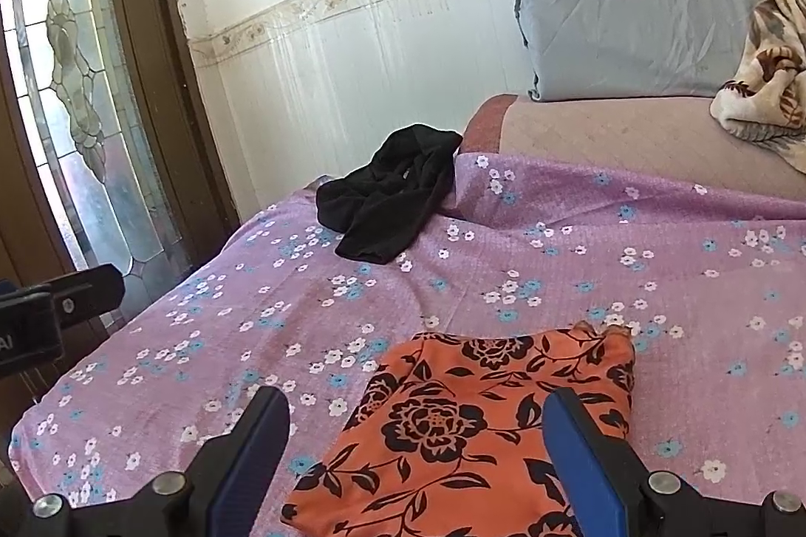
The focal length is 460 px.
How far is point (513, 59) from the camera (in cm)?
94.5
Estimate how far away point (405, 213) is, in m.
0.825
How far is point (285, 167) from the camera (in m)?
1.385
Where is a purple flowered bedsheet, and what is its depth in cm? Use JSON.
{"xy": [736, 340], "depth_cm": 40.9}
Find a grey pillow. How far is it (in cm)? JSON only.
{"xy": [648, 15], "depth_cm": 68.5}
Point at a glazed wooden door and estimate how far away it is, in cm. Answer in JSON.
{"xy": [57, 60], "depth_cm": 81.0}
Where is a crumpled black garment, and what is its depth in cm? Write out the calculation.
Pixel: (386, 193)
Edges: (340, 235), (458, 148)
Size in the image = √((458 − 340)² + (235 − 148)²) = 147 px
Physical size ≈ 29.2 cm
Depth = focal length × physical size / size in the image = 460 × 29.2 / 147 = 91.4 cm
